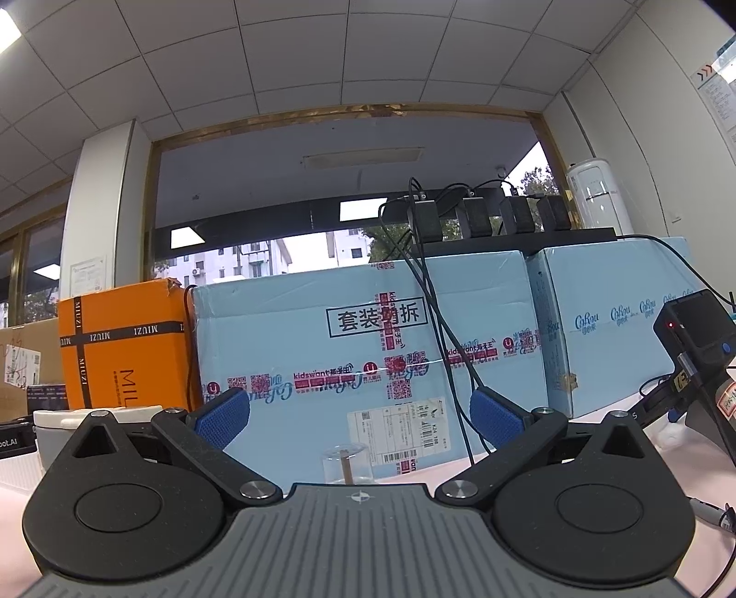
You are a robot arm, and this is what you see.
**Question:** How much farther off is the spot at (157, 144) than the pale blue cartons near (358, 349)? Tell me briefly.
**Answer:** Just about 1.76 metres.

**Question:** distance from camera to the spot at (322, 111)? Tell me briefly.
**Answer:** Roughly 2.37 metres.

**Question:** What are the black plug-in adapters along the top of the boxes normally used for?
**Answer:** They are normally used to supply power from an outlet to electronic devices.

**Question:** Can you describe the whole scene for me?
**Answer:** A gripper with two dark arms and blue pads faces a pale pink tabletop in an indoor room. Large printed boxes stand across the back with black cables hanging over them, and a small clear container sits in front. Behind them are a window with buildings and trees outside, white walls and a tiled ceiling.

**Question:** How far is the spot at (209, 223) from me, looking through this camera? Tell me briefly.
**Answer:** Roughly 3.86 metres.

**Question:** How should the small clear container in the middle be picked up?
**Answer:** Gently, by its sides, keeping it upright.

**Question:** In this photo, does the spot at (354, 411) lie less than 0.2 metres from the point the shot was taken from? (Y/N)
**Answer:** N

